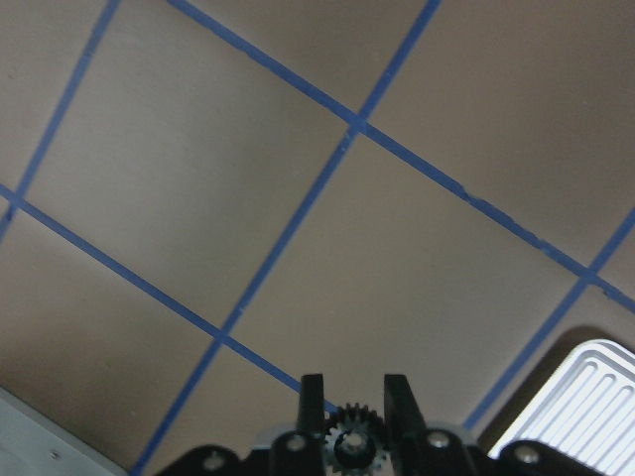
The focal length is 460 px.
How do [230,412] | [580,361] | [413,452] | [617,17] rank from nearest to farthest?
1. [413,452]
2. [617,17]
3. [580,361]
4. [230,412]

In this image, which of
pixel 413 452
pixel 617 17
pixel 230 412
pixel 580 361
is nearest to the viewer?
pixel 413 452

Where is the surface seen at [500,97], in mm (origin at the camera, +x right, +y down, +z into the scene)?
(151, -117, 384)

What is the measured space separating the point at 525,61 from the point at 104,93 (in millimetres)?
368

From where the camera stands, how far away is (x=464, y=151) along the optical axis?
0.395 m

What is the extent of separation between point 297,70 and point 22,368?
415 mm

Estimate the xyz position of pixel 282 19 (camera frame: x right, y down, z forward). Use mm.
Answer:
(-32, -186, 393)

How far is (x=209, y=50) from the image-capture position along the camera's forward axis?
0.404m

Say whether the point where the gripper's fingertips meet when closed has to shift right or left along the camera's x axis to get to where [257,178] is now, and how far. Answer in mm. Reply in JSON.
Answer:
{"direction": "left", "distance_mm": 68}

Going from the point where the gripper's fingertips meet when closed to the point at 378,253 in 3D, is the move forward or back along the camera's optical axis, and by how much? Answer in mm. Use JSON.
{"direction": "forward", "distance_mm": 258}

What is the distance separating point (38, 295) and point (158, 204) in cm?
16.3

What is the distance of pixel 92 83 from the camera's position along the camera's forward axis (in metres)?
0.421

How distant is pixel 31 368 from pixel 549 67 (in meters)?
0.571

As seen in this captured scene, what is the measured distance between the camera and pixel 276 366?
1.472 feet

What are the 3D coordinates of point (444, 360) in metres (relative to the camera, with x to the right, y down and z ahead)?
(0.116, 0.114, 0.428)

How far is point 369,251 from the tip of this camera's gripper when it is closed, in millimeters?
265

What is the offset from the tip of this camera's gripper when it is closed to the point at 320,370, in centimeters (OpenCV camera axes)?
(-1.0, 7.0, 28.4)

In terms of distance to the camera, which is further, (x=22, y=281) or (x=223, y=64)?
(x=22, y=281)

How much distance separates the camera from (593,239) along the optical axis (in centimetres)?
39.5

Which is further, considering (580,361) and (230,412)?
(230,412)

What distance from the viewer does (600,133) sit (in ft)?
1.246

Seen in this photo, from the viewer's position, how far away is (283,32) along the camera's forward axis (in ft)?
1.294

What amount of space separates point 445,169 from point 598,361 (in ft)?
0.723

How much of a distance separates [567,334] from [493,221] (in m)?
0.123

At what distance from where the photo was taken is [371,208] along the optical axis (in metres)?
0.412

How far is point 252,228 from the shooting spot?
0.427 meters

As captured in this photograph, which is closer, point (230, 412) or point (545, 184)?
point (545, 184)
